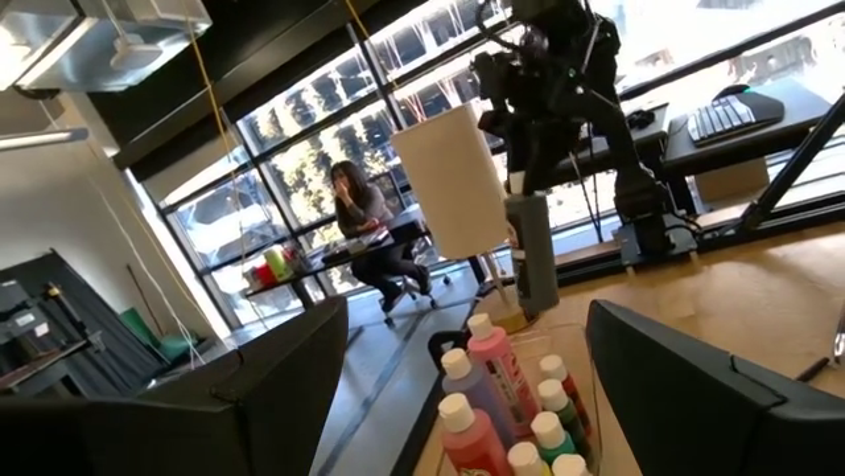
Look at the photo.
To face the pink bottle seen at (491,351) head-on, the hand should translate 6.6 centimeters right and 23.9 centimeters down.
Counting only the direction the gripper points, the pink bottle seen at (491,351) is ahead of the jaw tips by 33.7 centimeters.
